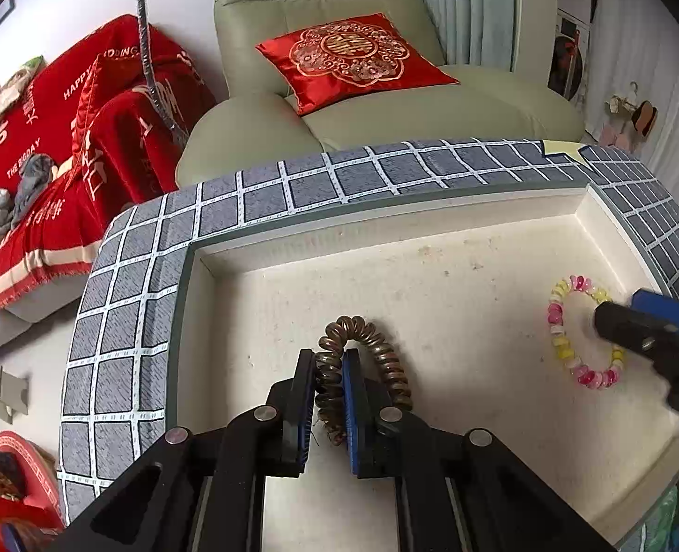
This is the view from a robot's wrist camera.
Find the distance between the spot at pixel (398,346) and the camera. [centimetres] around 13.4 cm
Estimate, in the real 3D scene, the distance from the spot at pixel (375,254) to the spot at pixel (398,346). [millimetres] around 58 mm
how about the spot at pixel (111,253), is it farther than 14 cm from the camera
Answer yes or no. yes
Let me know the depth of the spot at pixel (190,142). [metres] around 0.448 m
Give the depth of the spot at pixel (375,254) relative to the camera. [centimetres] around 16.8 cm
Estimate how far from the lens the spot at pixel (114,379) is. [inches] around 5.2 in
